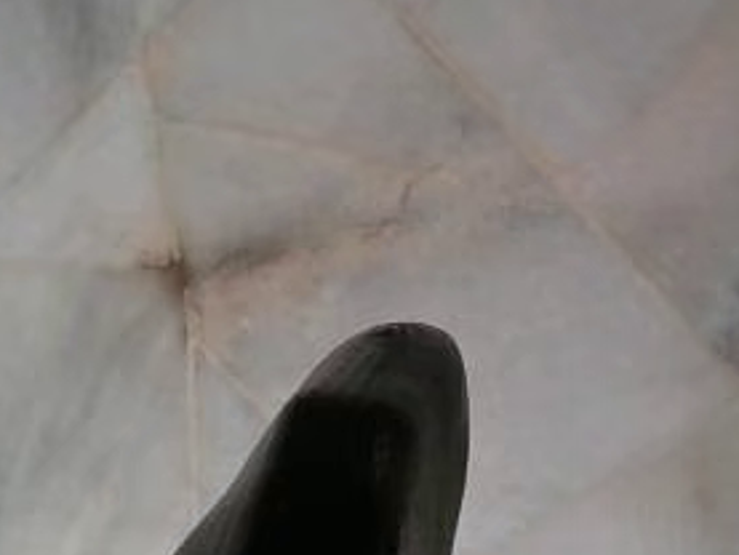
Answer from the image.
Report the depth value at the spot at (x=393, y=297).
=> I'd say 27.8 in.
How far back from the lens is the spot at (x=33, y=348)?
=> It's 31.1 in away.
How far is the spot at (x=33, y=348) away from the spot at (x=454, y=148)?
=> About 12.7 in apart.
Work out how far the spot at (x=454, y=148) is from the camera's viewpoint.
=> 27.2 in.
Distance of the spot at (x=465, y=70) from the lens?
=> The depth is 27.1 in.
